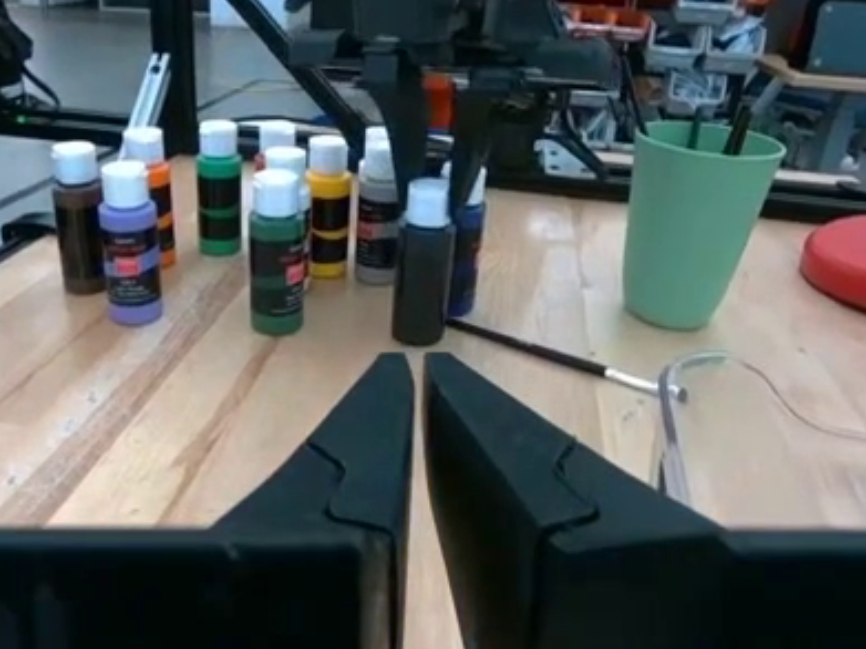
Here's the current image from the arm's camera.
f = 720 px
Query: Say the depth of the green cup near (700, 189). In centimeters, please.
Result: Approximately 42.2 cm
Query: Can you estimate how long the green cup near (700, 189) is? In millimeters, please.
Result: Approximately 137 mm
